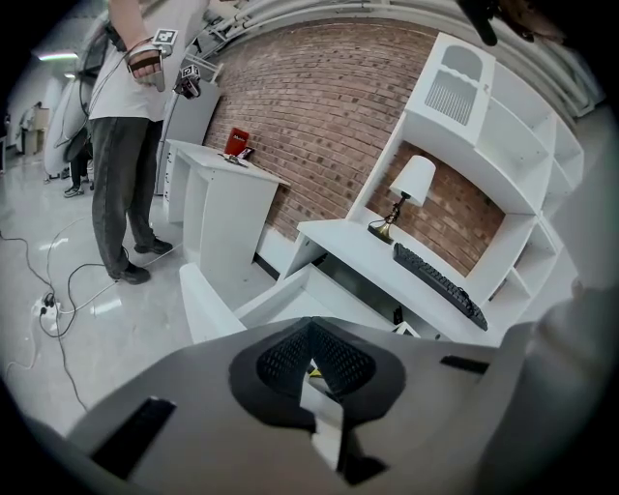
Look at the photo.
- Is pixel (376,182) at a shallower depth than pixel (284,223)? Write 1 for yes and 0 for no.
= 1
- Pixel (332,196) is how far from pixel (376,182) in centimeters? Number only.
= 31.1
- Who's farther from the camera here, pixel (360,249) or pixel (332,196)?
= pixel (332,196)
